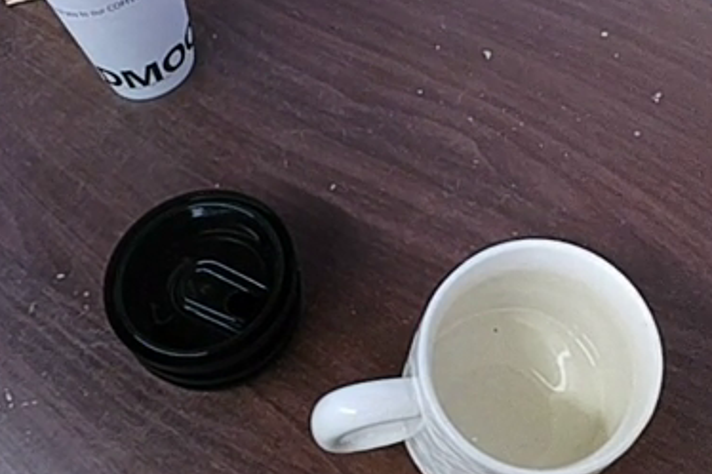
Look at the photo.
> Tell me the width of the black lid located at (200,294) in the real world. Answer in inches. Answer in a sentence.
Measured across, the black lid located at (200,294) comes to 3.5 in.
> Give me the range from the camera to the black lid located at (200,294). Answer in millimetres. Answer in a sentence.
The distance from the camera to the black lid located at (200,294) is 292 mm.
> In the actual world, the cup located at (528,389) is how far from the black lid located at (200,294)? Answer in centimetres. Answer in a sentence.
From the cup located at (528,389) to the black lid located at (200,294) it is 15.7 cm.
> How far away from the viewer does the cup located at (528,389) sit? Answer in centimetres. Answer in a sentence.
The cup located at (528,389) has a depth from the camera of 27.6 cm.
